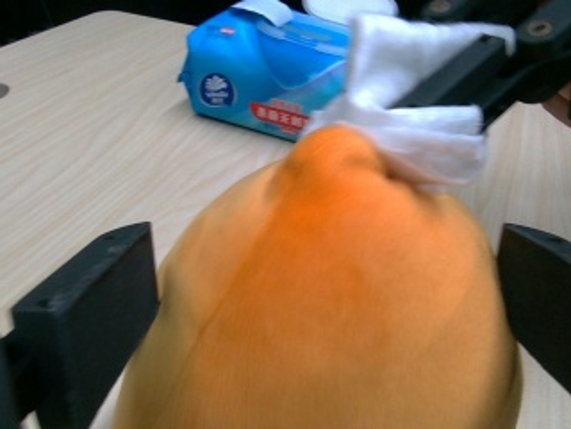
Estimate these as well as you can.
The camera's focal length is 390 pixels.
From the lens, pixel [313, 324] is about 7.9 cm away.
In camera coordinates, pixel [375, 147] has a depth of 9.2 cm.
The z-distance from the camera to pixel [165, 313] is 8.5 cm.
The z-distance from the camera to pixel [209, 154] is 30.7 cm.
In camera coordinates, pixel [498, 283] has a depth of 8.6 cm.
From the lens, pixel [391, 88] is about 9.7 cm away.
